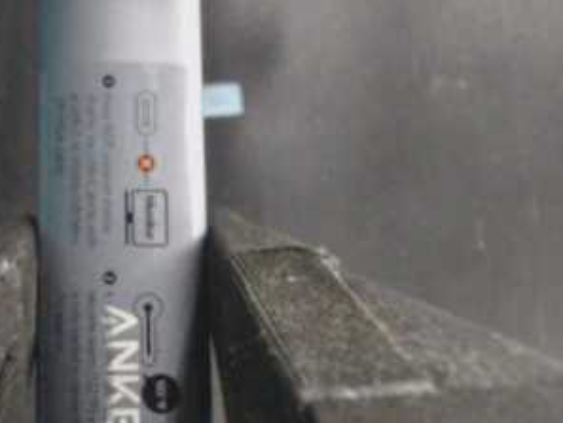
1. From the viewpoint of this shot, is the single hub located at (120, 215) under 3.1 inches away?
no
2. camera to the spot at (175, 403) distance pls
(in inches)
about 5.2 inches
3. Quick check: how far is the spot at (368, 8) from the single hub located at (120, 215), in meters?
about 0.070 meters
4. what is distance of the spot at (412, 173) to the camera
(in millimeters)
about 187 millimeters
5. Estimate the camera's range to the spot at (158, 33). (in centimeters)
about 13.7 centimeters
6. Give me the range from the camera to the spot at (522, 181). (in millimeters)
about 189 millimeters
